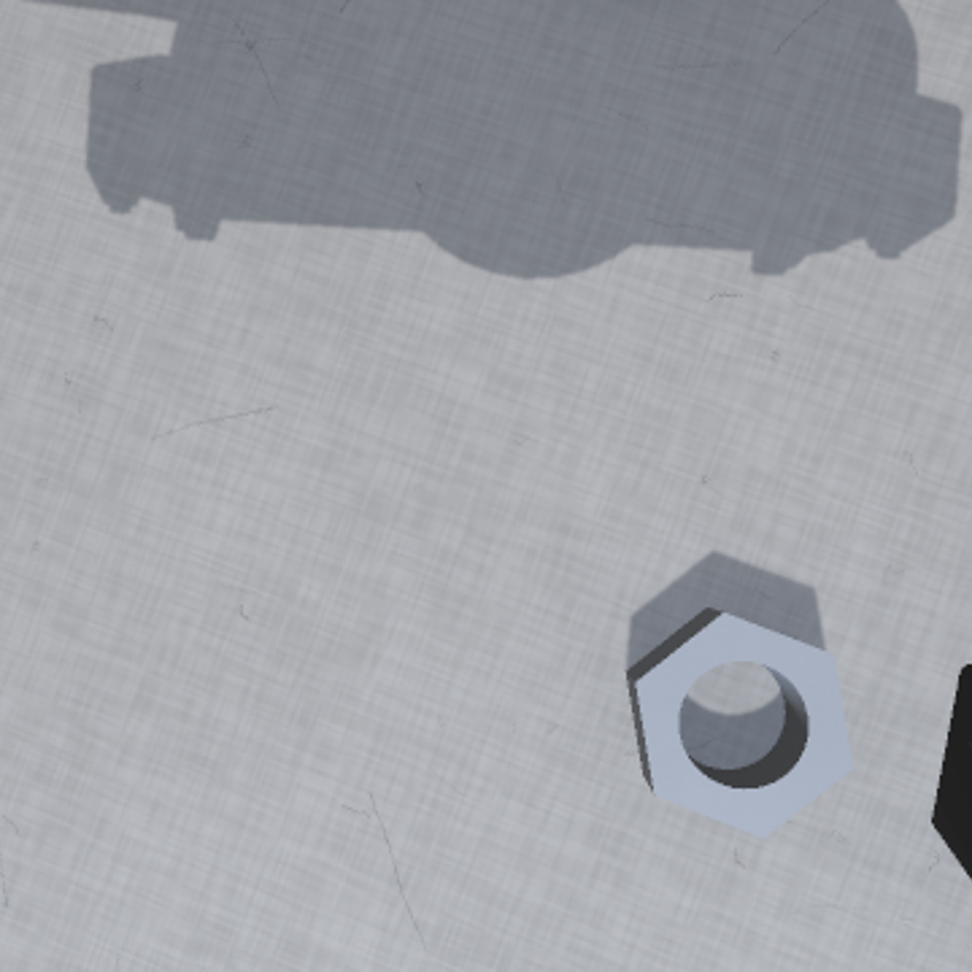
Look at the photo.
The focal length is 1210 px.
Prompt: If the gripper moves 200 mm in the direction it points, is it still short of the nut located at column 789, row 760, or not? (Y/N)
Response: N

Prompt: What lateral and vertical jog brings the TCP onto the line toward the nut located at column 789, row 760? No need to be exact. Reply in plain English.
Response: Correction is 77 mm right and 67 mm down.

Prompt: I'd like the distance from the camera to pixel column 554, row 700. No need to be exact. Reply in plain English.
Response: About 261 mm.

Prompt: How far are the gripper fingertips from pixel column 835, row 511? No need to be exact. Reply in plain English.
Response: Looks like 167 mm.

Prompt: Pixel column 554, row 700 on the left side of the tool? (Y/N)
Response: N

